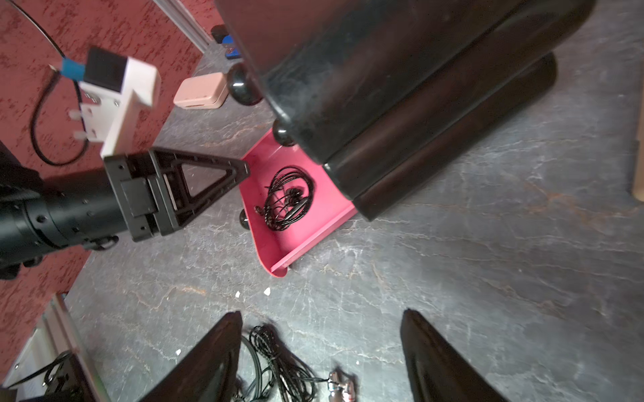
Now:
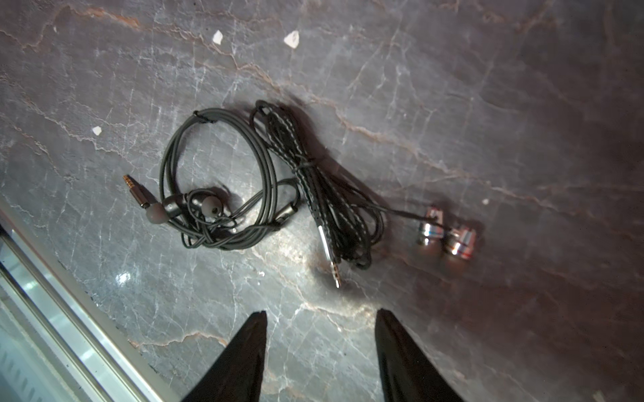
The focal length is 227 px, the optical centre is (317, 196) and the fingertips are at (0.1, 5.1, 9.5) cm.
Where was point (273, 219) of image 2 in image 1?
[260, 394]
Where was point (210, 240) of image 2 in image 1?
out of view
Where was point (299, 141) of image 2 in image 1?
[270, 345]
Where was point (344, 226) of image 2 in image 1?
[293, 392]
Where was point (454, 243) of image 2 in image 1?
[343, 393]
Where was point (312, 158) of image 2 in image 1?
[276, 353]
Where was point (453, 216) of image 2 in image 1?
[344, 375]
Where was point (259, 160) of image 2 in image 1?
[253, 360]
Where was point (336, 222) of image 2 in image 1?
[288, 390]
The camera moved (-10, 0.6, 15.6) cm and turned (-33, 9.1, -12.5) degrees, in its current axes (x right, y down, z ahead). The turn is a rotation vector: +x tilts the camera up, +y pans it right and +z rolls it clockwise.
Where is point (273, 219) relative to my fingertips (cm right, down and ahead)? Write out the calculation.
Match in image 1: (260, 394)
Lens distortion: small
Without the rotation = (260, 394) rotated by (33, -9.1, 12.5) degrees = (216, 218)
Shift in x = 216 - 273 = -57 px
Pixels from centre = 216 - 317 = -101 px
Depth = (focal length * move right - pixels from centre * move ahead) / shift = (227 * (-10) - (-101) * 15.6) / (-57) = (-2270 - (-1575.6)) / (-57) = -694.4 / (-57) = 12.2 cm
Right of the camera = (x - centre x) * depth / focal length = (273 - 317) * 12.2 / 227 = -2.4 cm
Down from the camera = (y - centre y) * depth / focal length = (219 - 196) * 12.2 / 227 = 1.2 cm
From the fingertips = (right, down, depth) - fingertips = (-2.4, 1.2, 12.2) - (0.1, 5.1, 9.5) = (-2.5, -3.9, 2.7) cm
Between the fingers? no
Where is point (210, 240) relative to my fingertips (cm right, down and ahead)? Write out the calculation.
Match in image 1: out of view, so can't triangulate
Estimated depth ~ 13.7 cm
Right of the camera ~ -6.5 cm
Down from the camera ~ 2.5 cm
From the fingertips = (right, down, depth) - fingertips = (-6.5, 2.5, 13.7) - (0.1, 5.1, 9.5) = (-6.6, -2.6, 4.2) cm
Between the fingers? no
